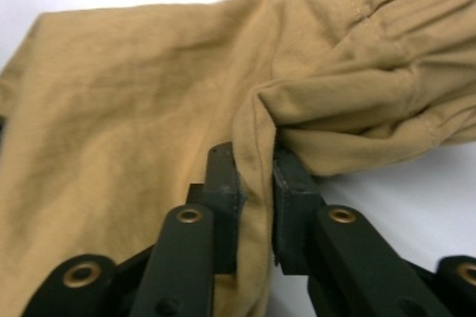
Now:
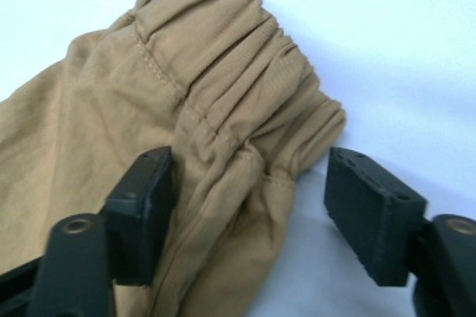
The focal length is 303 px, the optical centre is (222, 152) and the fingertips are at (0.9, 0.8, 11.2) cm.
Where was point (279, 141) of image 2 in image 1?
[452, 89]
